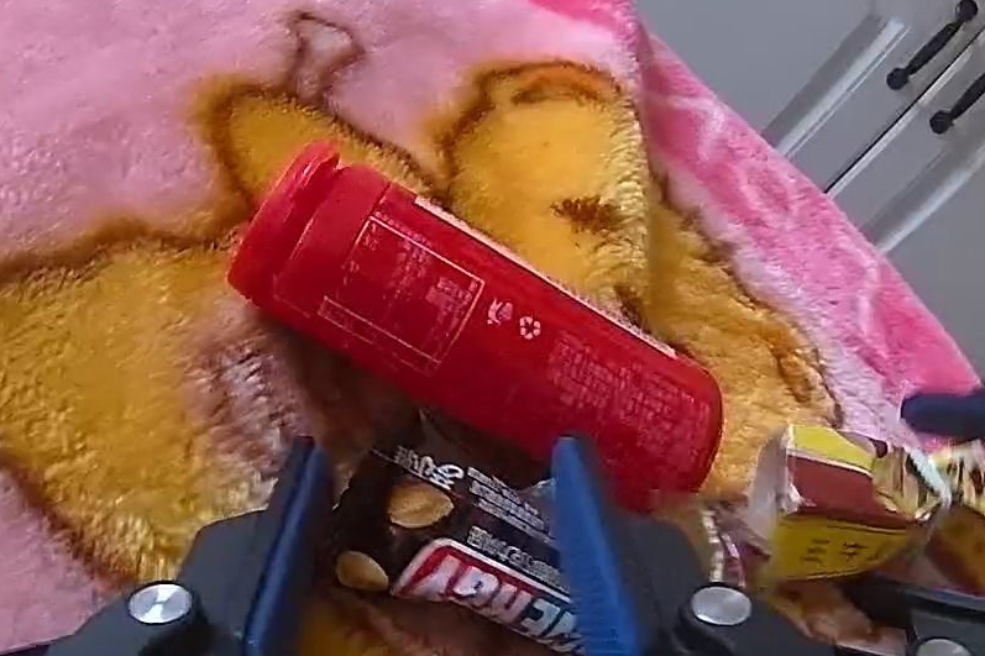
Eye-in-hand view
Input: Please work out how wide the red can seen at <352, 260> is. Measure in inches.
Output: About 1.1in
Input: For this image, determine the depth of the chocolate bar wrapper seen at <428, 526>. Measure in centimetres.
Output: About 11.4cm
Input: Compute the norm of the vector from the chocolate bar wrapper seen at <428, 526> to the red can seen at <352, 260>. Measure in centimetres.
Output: About 4.4cm
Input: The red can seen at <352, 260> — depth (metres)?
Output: About 0.120m
